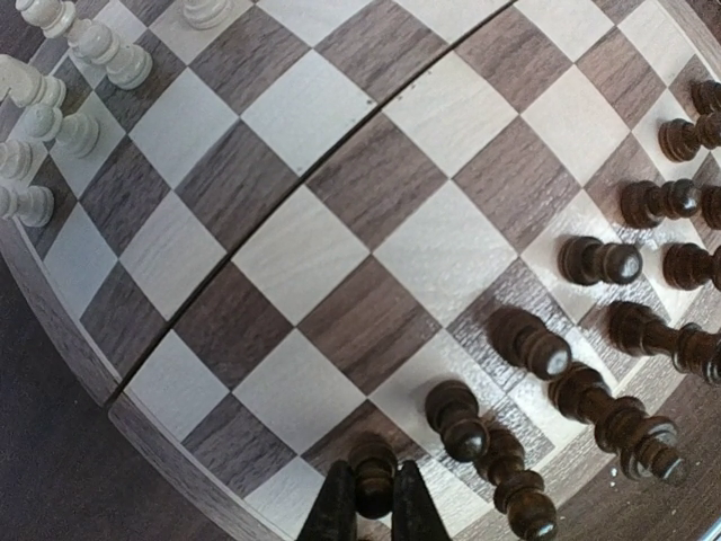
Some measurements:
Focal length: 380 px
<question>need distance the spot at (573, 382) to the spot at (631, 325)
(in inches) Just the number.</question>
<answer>1</answer>
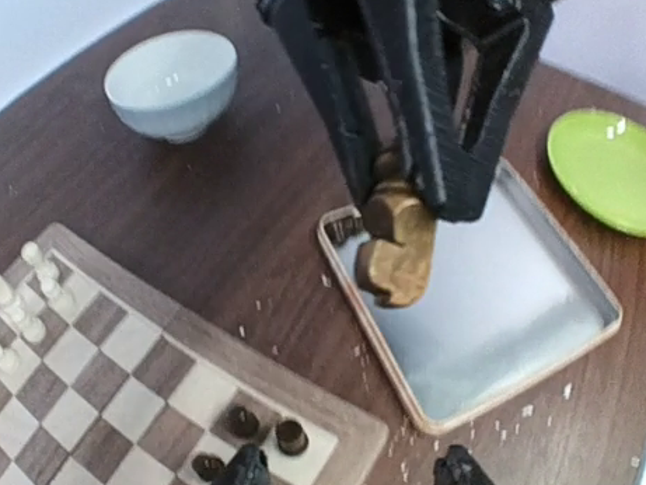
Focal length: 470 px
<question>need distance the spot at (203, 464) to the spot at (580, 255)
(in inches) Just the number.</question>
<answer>11</answer>
